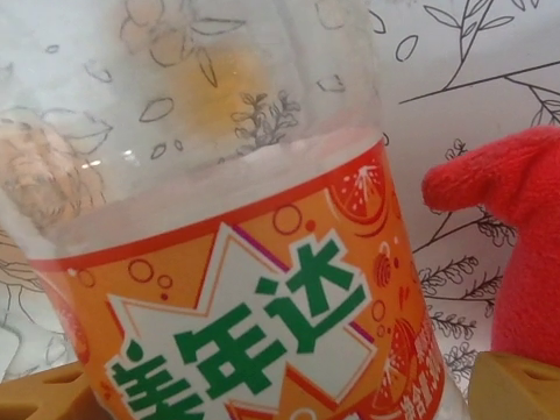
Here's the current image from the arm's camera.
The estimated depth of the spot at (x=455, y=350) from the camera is 12 centimeters.
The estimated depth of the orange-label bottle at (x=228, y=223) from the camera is 6 centimeters.
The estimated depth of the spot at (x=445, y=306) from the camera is 12 centimeters.
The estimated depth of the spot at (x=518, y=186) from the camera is 8 centimeters.
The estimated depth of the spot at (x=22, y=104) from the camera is 10 centimeters.
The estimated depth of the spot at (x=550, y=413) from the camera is 7 centimeters.
